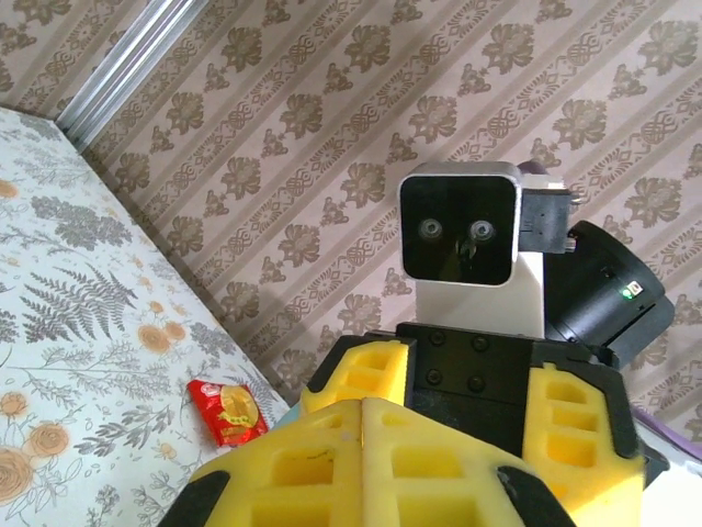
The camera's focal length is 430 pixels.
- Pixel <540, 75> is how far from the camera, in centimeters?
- Approximately 57.1 centimeters
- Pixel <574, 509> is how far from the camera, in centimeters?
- Approximately 8.4 centimeters
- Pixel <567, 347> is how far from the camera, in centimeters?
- Approximately 14.8 centimeters
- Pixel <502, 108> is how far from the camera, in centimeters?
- Approximately 58.3 centimeters
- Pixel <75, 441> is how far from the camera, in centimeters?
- Approximately 34.5 centimeters
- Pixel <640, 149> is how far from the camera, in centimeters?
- Approximately 55.7 centimeters
